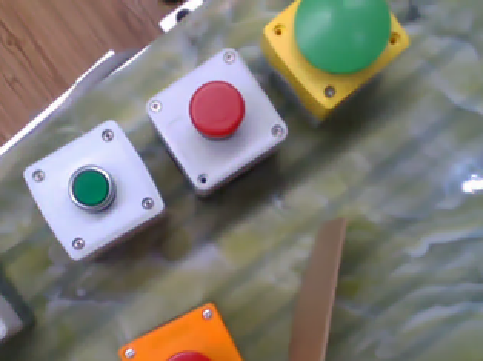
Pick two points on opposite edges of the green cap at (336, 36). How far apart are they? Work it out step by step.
Actual size ≈ 5.7 cm
Edge pixels: (296, 36), (388, 36)
Apparent size = 388 - 296 = 92 px
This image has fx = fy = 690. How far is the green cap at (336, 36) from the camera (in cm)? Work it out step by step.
Distance = focal length · actual size / apparent size = 690 · 5.7 / 92 = 42.8 cm
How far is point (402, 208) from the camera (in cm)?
51.7
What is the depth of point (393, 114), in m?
0.518
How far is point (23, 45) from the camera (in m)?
1.406
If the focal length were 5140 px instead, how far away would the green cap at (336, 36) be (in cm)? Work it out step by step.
Distance = focal length · actual size / apparent size = 5140 · 5.7 / 92 = 318.5 cm
